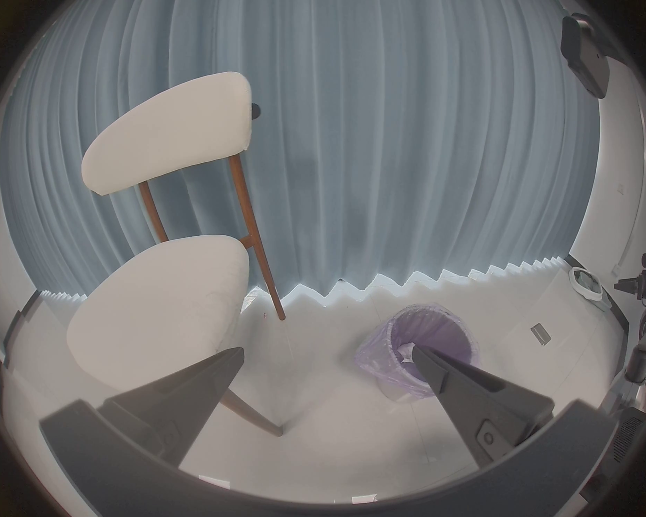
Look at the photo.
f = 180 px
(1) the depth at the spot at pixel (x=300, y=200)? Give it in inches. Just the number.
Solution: 23.2
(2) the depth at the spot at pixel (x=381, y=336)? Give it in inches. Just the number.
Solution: 15.4
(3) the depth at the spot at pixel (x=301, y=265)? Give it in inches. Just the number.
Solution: 30.3
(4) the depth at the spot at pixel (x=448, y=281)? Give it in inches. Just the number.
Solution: 33.6
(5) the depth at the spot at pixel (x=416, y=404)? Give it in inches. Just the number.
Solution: 16.3
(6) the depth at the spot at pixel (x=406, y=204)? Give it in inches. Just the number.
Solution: 25.1
